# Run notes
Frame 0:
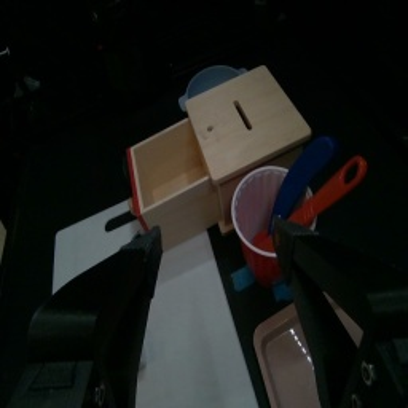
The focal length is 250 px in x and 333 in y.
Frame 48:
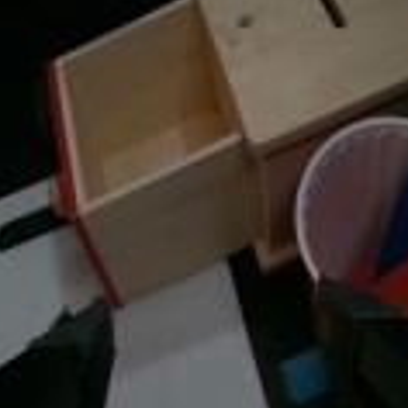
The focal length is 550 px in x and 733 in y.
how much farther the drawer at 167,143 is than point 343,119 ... 14.5 cm.
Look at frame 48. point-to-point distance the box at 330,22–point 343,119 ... 5.6 cm.
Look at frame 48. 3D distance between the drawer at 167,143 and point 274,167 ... 14.9 cm.
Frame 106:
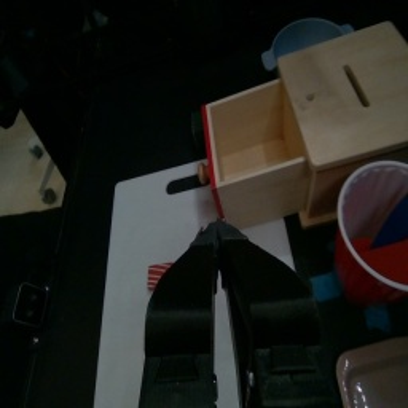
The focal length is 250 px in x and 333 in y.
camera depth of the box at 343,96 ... 30.0 cm.
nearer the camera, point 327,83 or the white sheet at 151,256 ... Point 327,83.
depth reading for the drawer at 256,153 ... 42.5 cm.
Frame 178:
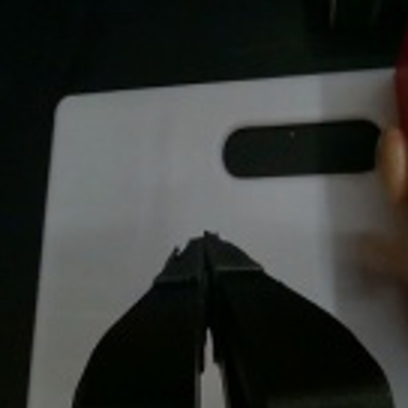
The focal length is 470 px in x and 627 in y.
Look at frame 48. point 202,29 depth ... 42.1 cm.
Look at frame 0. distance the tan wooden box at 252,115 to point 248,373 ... 27.3 cm.
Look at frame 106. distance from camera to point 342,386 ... 27.0 cm.
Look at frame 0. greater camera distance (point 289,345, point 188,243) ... Point 188,243.
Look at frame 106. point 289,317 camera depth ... 7.1 cm.
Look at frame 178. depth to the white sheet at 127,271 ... 25.6 cm.
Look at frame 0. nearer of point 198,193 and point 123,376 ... Point 123,376.
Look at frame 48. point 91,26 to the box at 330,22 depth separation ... 22.3 cm.
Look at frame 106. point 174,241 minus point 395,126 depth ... 12.8 cm.
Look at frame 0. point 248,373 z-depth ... 32.3 cm.
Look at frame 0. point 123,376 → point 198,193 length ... 28.1 cm.
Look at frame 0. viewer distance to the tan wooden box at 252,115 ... 38.2 cm.
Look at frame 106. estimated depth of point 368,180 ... 26.2 cm.
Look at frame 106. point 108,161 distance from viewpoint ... 51.1 cm.
